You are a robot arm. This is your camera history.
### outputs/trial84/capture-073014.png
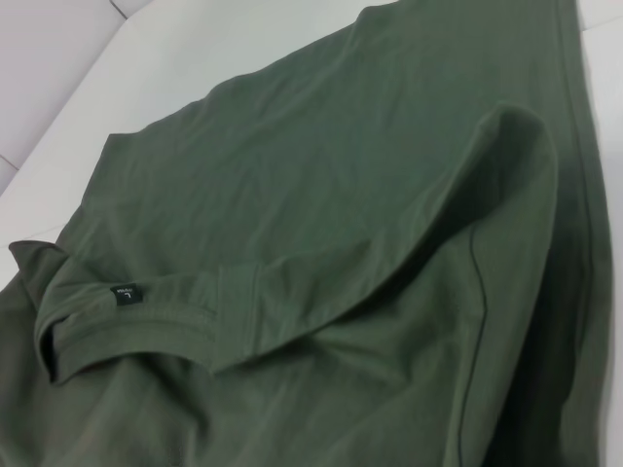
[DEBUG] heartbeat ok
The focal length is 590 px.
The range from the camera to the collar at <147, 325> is 15.6 in.
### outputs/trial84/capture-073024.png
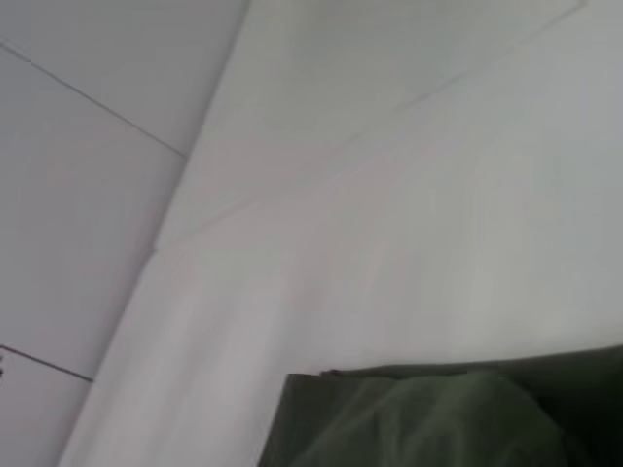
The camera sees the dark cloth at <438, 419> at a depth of 8.7 in.
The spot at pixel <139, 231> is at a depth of 36.6 in.
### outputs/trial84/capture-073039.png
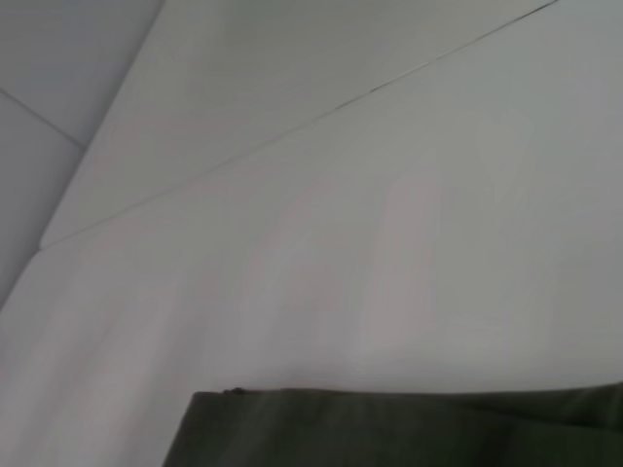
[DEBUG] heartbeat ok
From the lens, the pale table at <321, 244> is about 14.1 in away.
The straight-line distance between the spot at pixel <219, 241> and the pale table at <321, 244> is 4.8 in.
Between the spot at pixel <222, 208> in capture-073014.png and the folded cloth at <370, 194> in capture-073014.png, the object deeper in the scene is the spot at pixel <222, 208> in capture-073014.png.
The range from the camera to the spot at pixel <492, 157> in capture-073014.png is 11.6 in.
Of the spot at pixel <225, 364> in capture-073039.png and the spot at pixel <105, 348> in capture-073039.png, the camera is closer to the spot at pixel <225, 364> in capture-073039.png.
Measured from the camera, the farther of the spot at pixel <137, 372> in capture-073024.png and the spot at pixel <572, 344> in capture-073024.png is the spot at pixel <137, 372> in capture-073024.png.
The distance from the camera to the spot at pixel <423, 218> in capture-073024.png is 15.2 in.
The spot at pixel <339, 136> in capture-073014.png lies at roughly 17.0 in from the camera.
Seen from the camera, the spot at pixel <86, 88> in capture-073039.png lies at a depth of 37.5 in.
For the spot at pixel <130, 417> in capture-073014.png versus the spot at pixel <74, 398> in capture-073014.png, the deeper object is the spot at pixel <74, 398> in capture-073014.png.
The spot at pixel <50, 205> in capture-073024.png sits 34.1 in from the camera.
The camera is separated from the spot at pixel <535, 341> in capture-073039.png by 9.1 in.
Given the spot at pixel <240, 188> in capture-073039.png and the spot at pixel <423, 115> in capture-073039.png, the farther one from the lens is the spot at pixel <240, 188> in capture-073039.png.
